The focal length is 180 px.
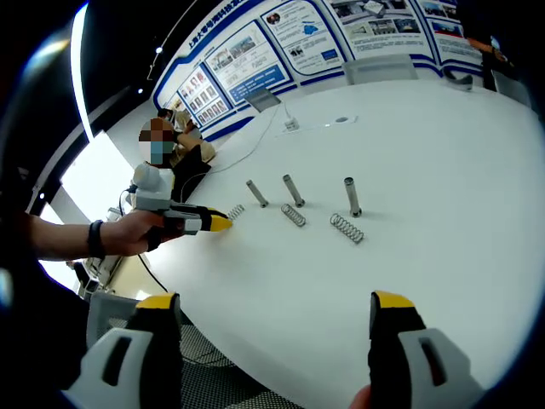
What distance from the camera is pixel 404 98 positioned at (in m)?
0.40

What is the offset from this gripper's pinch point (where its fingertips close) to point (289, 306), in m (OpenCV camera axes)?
(0.011, 0.045, 0.056)

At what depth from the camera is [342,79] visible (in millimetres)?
1562

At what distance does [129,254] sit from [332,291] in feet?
1.00

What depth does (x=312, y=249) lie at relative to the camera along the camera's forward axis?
22.1cm

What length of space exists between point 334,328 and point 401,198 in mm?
183

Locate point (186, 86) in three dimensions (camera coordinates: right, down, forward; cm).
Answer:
(-171.7, -240.4, 251.1)

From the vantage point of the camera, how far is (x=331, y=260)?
0.647 feet

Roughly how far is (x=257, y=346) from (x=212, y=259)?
0.591ft

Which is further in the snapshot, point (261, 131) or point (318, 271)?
point (261, 131)

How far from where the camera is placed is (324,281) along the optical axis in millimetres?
183

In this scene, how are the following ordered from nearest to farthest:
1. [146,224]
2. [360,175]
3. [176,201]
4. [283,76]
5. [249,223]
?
[146,224]
[360,175]
[249,223]
[176,201]
[283,76]

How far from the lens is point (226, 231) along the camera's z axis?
335mm

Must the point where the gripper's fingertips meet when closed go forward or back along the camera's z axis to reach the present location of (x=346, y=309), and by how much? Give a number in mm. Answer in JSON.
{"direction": "forward", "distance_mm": 24}

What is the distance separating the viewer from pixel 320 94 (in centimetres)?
84.0

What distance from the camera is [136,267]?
218.8 centimetres

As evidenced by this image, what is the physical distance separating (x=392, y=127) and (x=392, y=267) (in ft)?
1.11

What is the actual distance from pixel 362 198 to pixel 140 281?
280.0 centimetres

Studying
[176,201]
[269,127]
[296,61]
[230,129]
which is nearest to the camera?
[176,201]

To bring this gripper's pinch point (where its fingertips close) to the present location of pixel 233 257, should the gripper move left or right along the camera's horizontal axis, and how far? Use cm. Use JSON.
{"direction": "left", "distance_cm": 7.2}

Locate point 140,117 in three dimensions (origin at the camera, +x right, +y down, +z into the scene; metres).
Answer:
(-3.444, -2.399, 3.112)

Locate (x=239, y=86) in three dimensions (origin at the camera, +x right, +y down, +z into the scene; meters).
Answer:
(-0.554, -1.901, 2.208)

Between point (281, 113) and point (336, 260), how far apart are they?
2.763ft

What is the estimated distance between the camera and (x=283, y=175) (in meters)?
0.38

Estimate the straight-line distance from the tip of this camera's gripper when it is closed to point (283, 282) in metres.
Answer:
0.09

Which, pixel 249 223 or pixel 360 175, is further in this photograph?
pixel 249 223

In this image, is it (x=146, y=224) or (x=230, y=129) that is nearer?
(x=146, y=224)
